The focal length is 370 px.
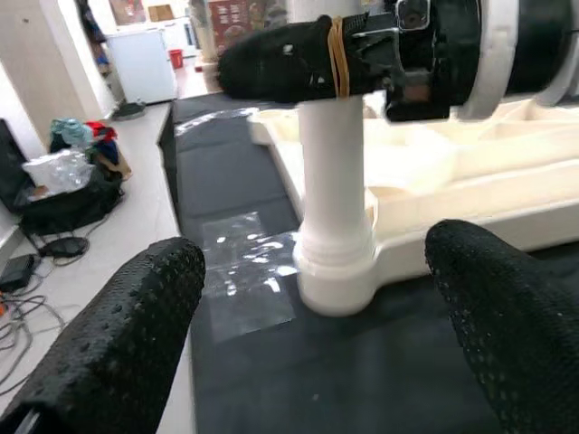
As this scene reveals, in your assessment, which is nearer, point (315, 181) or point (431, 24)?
point (431, 24)

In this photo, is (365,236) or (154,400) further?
(365,236)

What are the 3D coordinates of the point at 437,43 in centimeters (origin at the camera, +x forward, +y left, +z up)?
(14.6, -5.7, 6.9)

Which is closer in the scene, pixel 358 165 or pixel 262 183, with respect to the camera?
pixel 358 165

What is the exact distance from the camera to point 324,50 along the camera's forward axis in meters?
0.157

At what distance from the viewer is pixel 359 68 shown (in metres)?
0.158

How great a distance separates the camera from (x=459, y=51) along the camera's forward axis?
0.146m

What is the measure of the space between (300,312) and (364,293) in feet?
0.158

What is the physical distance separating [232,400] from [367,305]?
112 millimetres

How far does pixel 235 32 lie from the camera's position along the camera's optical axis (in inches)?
52.47

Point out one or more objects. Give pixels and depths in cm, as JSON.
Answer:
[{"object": "leg", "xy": [335, 208], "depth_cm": 23.1}]

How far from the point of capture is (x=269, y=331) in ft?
0.834

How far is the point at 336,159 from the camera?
21.1 centimetres

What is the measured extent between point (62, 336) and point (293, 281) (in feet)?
0.785

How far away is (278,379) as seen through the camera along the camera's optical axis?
22.1 cm

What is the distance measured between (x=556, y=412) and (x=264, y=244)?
29.4 cm

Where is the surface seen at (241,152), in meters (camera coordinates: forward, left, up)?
(0.546, 0.078, 0.095)

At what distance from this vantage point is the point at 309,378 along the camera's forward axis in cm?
22.0
